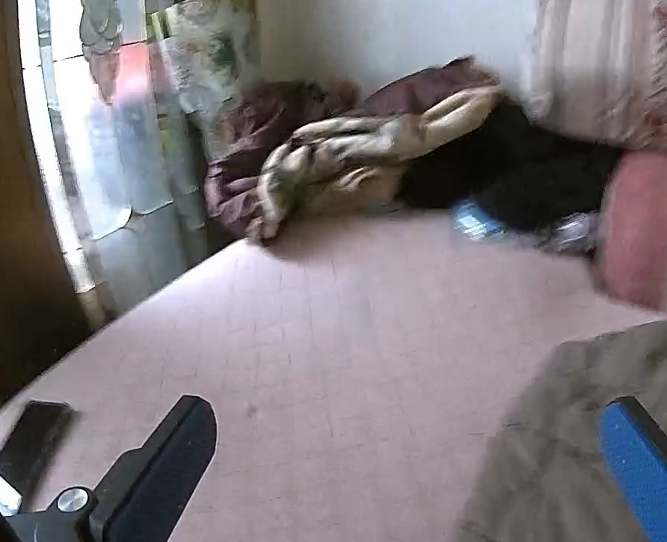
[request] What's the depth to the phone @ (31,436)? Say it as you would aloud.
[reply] sixteen inches
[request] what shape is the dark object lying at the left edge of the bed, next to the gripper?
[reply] It's a flat, elongated rectangle.
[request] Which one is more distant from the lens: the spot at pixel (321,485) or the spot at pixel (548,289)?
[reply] the spot at pixel (548,289)
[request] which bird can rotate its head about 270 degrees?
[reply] an owl
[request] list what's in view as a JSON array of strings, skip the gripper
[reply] ["pink bed surface", "crumpled bedding or clothes", "brown quilted fabric", "dark flat rectangular object", "window", "sheer patterned curtain", "striped curtain or fabric", "reddish-pink object", "shiny clear plastic", "wall"]
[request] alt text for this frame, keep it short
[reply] Gripper above a bed with piled fabrics
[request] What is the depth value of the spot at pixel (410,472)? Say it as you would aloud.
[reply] fourteen inches
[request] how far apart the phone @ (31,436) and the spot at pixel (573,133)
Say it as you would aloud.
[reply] thirty-three inches
